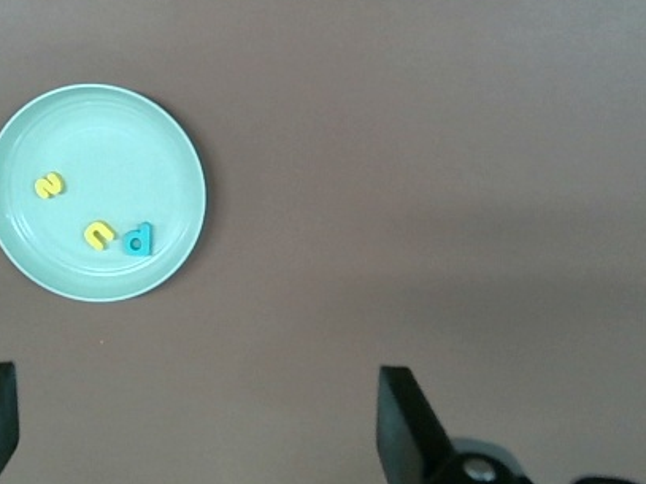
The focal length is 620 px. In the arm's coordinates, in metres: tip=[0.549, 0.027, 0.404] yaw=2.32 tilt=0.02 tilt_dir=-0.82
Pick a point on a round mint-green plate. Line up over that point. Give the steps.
Round mint-green plate: pixel (124, 161)
Going straight down, the gripper lands at: (237, 169)
Error right in the image ≈ -0.104 m
Error up in the image ≈ 0.010 m
Image right, in the arm's axes = (cos(yaw), sin(yaw)) = (cos(2.32), sin(2.32)) = (-0.681, 0.732)
Image up, in the arm's axes = (-sin(yaw), cos(yaw)) = (-0.732, -0.681)
Move = error right * image right + error up * image up = -0.104 * (-0.681, 0.732) + 0.010 * (-0.732, -0.681) = (0.064, -0.083) m
New position = tip + move = (0.549, 0.027) + (0.064, -0.083) = (0.613, -0.056) m
Length of the move = sqrt(0.064^2 + (-0.083)^2) = 0.105 m
Already lined up (within 0.02 m)? 0.105 >= 0.02, so no
